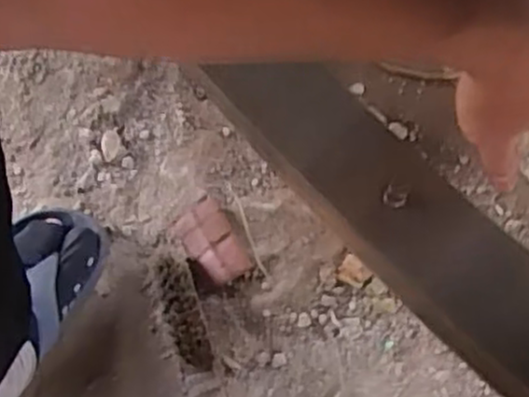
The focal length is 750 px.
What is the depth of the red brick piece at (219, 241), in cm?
69.1
